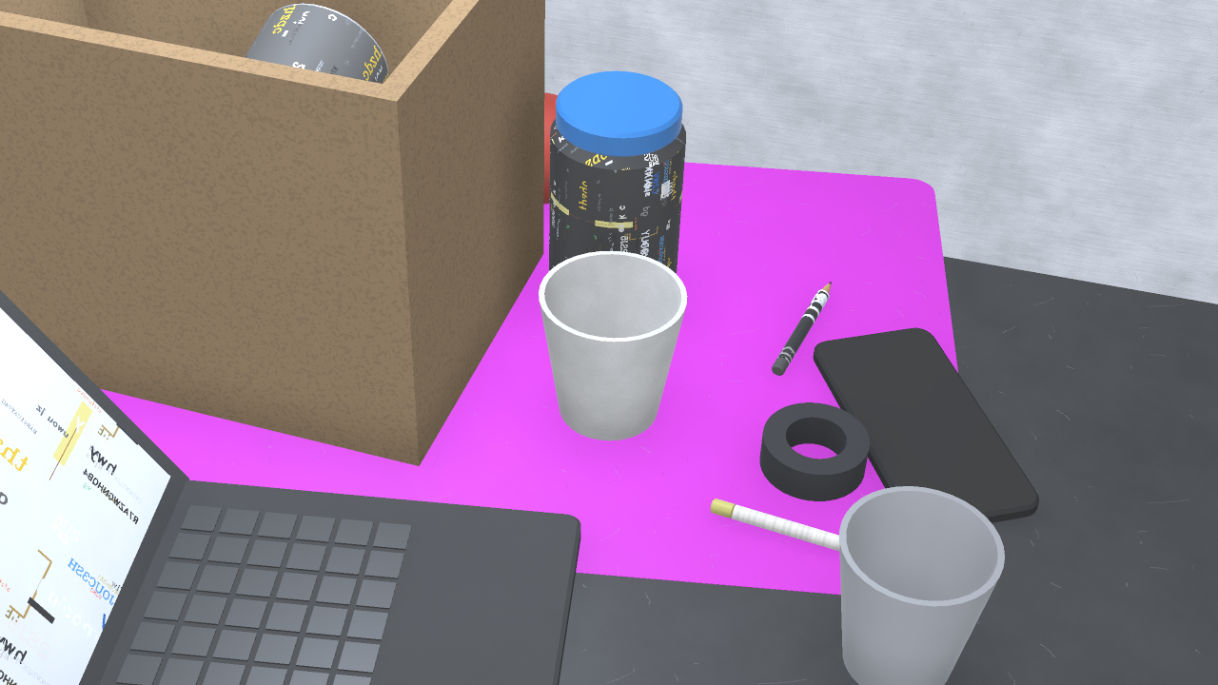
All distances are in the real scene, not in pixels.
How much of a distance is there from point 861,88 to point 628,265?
0.551 metres

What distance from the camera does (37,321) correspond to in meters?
0.863

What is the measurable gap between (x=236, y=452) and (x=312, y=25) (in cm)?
23.1

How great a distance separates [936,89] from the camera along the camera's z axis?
132.9 cm

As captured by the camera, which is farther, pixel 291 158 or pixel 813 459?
pixel 813 459

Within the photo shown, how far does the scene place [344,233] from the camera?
0.759 m

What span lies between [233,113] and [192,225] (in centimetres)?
7.6

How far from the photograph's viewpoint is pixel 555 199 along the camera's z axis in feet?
2.940

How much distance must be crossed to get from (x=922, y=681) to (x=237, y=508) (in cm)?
34.1

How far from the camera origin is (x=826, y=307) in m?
0.958

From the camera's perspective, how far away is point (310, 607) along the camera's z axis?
2.459ft

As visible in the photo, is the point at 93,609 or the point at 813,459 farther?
the point at 813,459

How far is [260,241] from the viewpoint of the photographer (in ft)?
2.553

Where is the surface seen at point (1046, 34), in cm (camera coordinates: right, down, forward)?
(34.7, -24.4, 127.5)

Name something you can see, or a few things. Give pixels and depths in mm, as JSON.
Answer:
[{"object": "jar", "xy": [617, 167], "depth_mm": 858}]

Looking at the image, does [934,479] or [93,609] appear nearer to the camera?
[93,609]

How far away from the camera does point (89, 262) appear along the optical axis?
82.3 cm

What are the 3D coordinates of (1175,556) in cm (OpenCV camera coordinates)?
(28.5, 10.7, 80.9)
